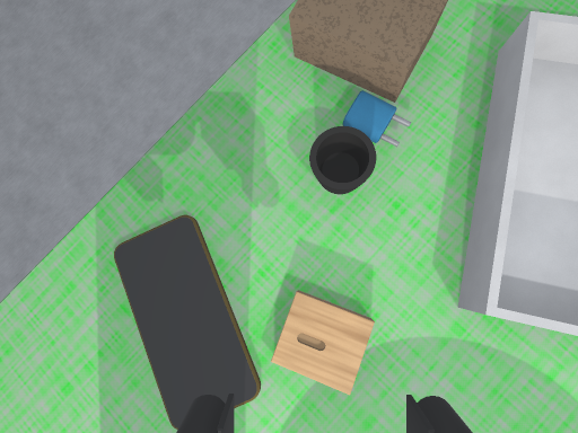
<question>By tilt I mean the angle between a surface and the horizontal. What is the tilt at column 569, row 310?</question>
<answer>0 deg</answer>
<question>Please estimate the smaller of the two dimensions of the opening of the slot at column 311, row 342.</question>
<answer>7 millimetres</answer>
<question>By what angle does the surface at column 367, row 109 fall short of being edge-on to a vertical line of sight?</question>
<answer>90 deg</answer>
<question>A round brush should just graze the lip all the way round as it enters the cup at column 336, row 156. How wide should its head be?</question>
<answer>38 millimetres</answer>
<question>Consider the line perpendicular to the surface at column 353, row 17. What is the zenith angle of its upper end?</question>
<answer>0 deg</answer>
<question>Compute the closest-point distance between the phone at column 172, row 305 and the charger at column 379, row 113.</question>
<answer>145 millimetres</answer>
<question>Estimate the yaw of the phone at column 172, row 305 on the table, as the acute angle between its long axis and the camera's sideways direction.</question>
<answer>66 deg</answer>
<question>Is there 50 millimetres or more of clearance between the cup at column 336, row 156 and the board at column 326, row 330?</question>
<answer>yes</answer>
